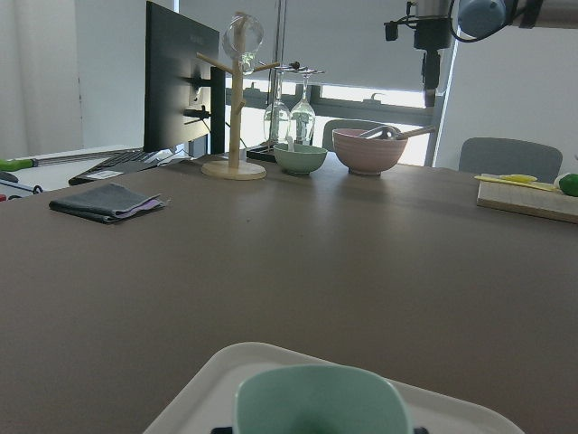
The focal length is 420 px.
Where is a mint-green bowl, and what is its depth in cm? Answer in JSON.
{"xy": [308, 158], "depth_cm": 98.2}
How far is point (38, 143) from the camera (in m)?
2.328
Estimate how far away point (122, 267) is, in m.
0.470
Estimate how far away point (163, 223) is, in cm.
61.0
